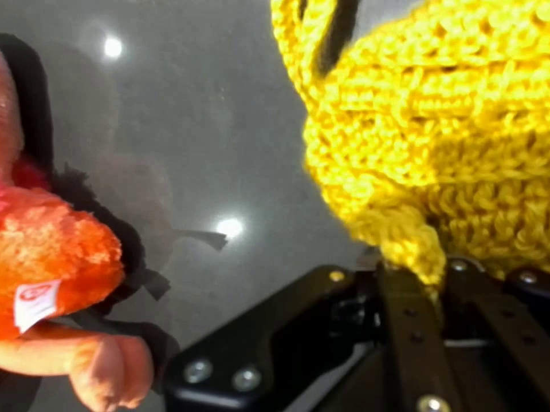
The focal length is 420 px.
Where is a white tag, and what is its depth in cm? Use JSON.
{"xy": [36, 304], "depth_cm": 18.7}
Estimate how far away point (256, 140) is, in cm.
19.4
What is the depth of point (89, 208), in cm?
23.5
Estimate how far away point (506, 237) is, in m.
0.14
